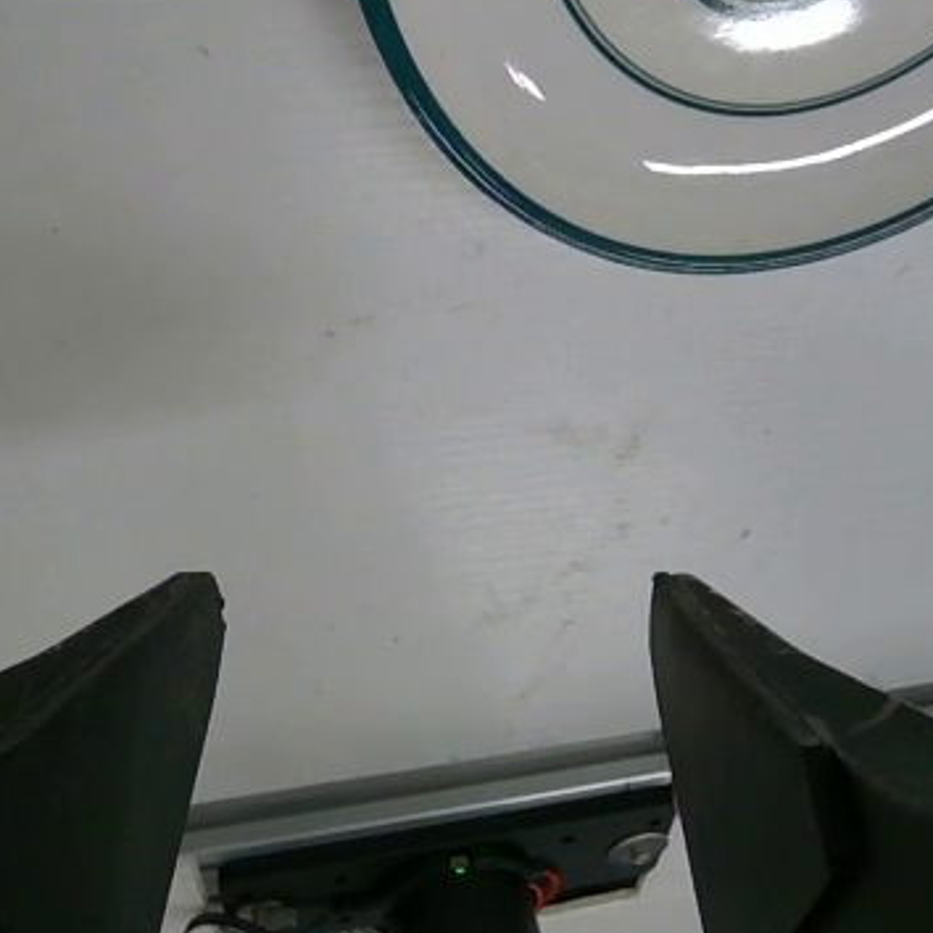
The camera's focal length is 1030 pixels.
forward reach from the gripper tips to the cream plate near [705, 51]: 11.6 centimeters
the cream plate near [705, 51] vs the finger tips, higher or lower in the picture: higher
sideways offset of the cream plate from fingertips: right 5.4 centimeters
